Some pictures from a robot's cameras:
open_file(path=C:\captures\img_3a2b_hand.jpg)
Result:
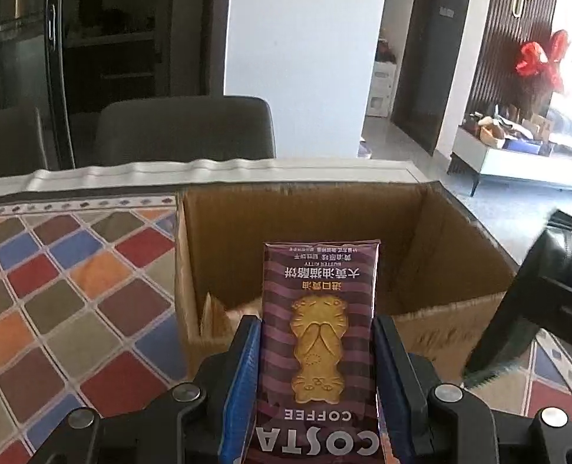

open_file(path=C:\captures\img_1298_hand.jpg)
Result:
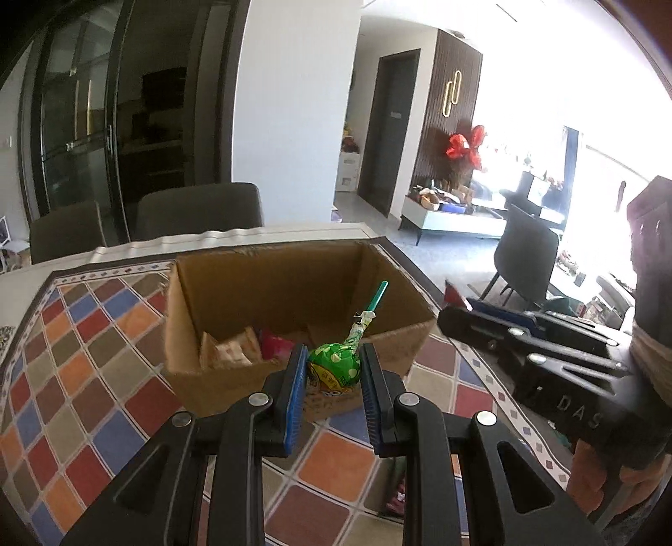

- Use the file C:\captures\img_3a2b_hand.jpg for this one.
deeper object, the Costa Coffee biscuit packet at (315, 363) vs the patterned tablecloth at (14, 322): The patterned tablecloth.
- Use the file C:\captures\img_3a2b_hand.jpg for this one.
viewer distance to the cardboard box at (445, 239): 0.309 m.
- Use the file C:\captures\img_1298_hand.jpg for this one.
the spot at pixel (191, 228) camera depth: 0.610 m.
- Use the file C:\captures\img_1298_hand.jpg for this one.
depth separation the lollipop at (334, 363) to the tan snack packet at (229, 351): 0.163 m.
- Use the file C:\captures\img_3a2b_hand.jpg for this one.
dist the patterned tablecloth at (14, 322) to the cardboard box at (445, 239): 0.473 m.
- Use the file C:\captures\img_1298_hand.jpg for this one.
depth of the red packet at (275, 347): 0.304 m.
